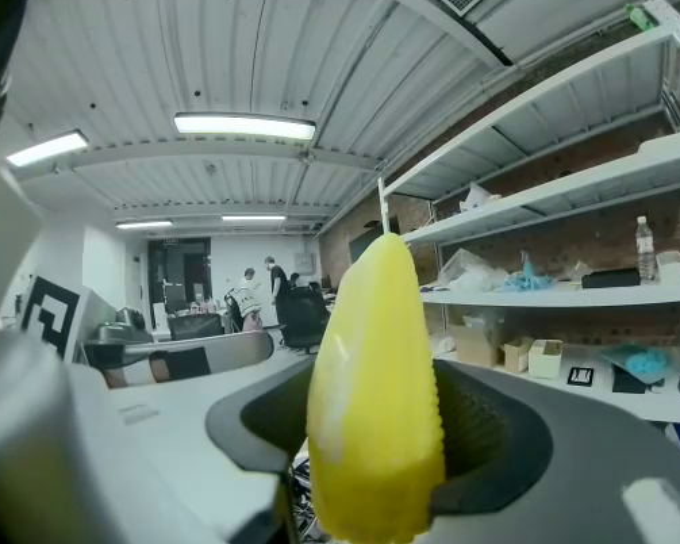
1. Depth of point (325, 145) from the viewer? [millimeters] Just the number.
2272
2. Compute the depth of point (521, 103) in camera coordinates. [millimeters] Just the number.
457
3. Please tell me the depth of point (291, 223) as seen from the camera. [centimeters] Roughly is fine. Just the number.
475
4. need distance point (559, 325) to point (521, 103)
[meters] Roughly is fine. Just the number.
1.27
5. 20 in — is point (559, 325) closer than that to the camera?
No
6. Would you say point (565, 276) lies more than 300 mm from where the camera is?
Yes
